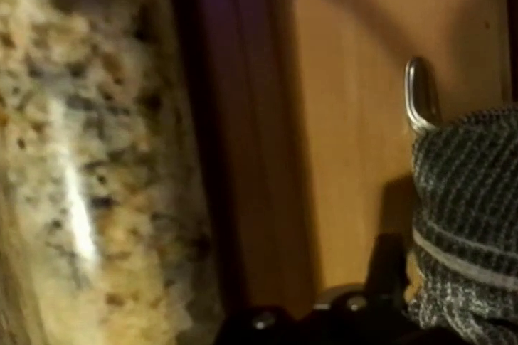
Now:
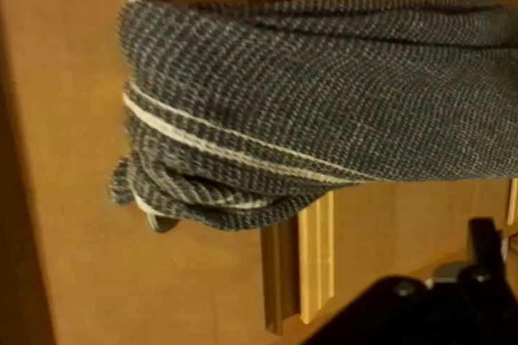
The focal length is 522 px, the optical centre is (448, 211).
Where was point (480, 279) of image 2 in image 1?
on the gripper
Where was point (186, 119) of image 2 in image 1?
[495, 256]
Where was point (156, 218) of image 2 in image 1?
out of view
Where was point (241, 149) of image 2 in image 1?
out of view
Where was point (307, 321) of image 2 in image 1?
out of view
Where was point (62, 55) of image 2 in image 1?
[358, 199]
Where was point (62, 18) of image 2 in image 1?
[359, 157]
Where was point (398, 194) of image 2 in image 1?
out of view
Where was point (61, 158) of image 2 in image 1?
hidden
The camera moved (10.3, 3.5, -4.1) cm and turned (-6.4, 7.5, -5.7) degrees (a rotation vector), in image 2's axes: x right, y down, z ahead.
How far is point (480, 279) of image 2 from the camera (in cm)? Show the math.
Match in image 1: it moves with the camera, so can't triangulate
Estimated depth ≈ 12.5 cm
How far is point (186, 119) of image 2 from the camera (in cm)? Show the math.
Match in image 1: (495, 256)
Lens distortion: small
Corrected for the turn = (495, 256) rotated by (6.4, -7.5, 5.7) degrees = (425, 199)
Disparity in x = 425 - 186 = 239 px
Pixels from centre = 425 - 448 = -23 px
Depth = (focal length × move right - pixels from centre × move ahead) / disparity = (522 × 10.3 - (-23) × (-4.1)) / 239 = (5376.6 - 94.3) / 239 = 5282.3 / 239 = 22.1 cm
